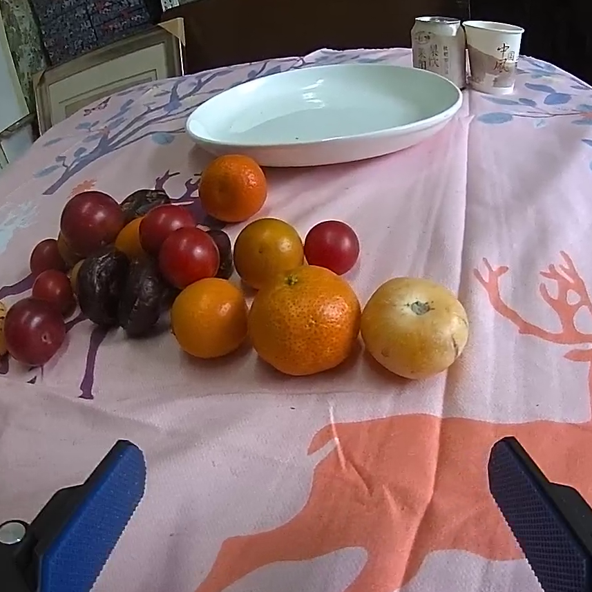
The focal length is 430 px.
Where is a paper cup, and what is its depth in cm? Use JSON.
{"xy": [494, 43], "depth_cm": 36.4}
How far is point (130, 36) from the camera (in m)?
1.048
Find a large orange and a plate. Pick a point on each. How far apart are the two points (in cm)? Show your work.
Large orange: pixel (306, 318), depth ≈ 16.3 cm
Plate: pixel (333, 112), depth ≈ 39.6 cm
Offset in the image plane ≈ 21.4 cm
Depth offset = 39.6 - 16.3 = 23.3 cm
Straight-line distance = √(offset in the image plane² + depth offset²) = √(21.4² + 23.3²) = 31.6 cm
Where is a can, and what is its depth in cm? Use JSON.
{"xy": [436, 37], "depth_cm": 38.3}
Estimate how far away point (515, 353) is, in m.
0.175
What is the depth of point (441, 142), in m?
0.325
